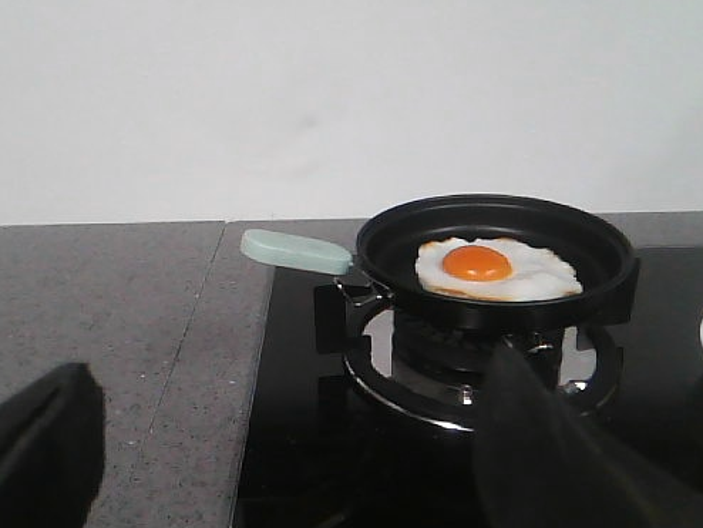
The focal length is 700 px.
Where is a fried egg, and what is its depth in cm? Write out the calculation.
Location: (495, 268)
Endpoints: (416, 269), (574, 269)
Size in pixels = 574 - 416 = 158 px
True size ≈ 9.7 cm
Depth = focal length · true size / size in pixels = 700 · 9.7 / 158 = 43.0 cm
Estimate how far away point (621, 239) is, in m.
0.441
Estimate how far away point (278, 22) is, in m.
0.651
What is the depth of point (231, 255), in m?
0.659
